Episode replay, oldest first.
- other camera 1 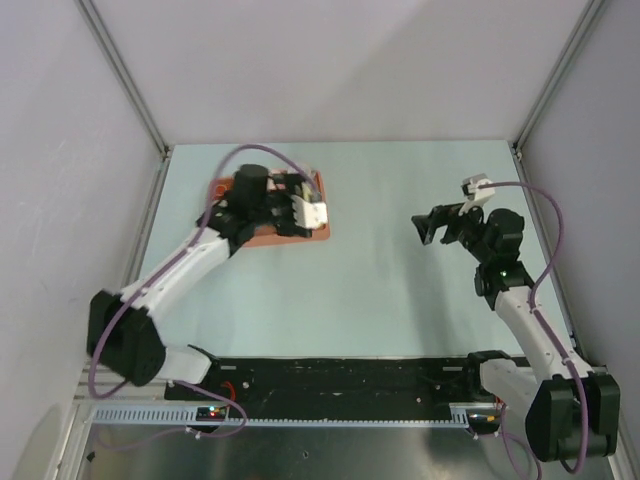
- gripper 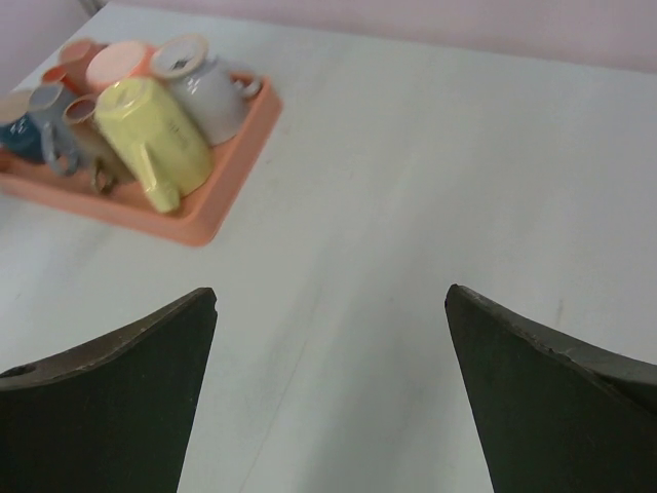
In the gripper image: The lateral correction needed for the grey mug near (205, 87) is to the left.
